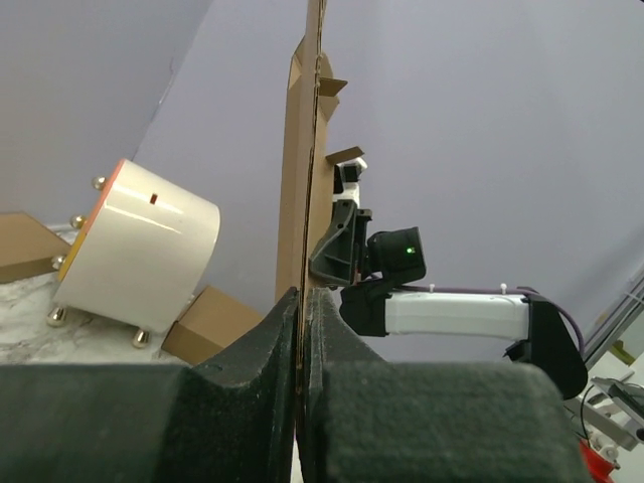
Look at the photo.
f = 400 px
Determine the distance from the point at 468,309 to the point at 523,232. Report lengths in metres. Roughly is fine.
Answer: Approximately 0.37 metres
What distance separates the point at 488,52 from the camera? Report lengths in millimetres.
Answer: Approximately 746 millimetres
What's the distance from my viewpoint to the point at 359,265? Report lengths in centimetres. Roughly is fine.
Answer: Approximately 47 centimetres
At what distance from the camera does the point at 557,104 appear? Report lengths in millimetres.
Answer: Approximately 737 millimetres
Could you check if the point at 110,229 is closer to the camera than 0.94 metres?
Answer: Yes
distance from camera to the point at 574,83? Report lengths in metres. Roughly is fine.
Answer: Approximately 0.73 metres
